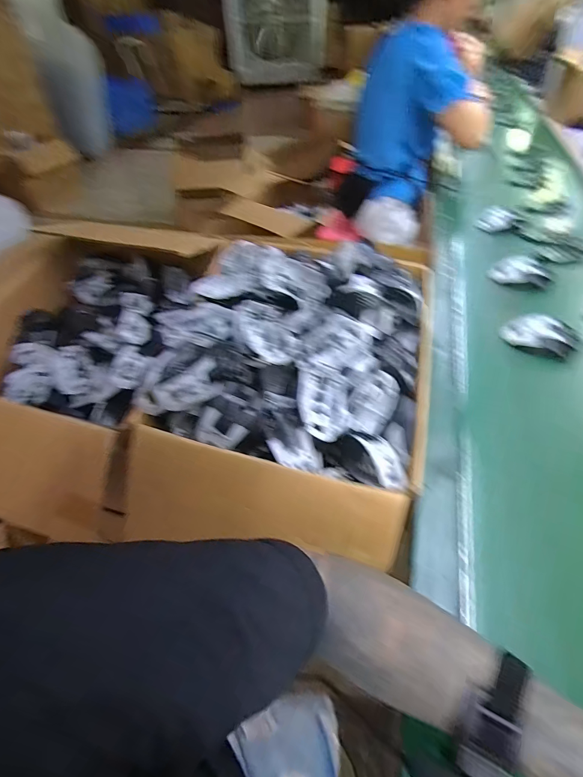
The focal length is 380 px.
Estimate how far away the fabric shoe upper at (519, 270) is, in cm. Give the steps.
Edge pixels: (487, 272), (552, 276)
Physical size: about 13.3 cm
Apparent size = sqrt((552 - 487)^2 + (276 - 272)^2) = 65 px
Depth = focal length * physical size / apparent size = 380 * 13.3 / 65 = 77.8 cm
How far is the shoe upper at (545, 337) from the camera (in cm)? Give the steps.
Edge pixels: (502, 326), (580, 344)
Physical size: about 13.8 cm
Apparent size = sqrt((580 - 502)^2 + (344 - 326)^2) = 80 px
Depth = focal length * physical size / apparent size = 380 * 13.8 / 80 = 65.5 cm
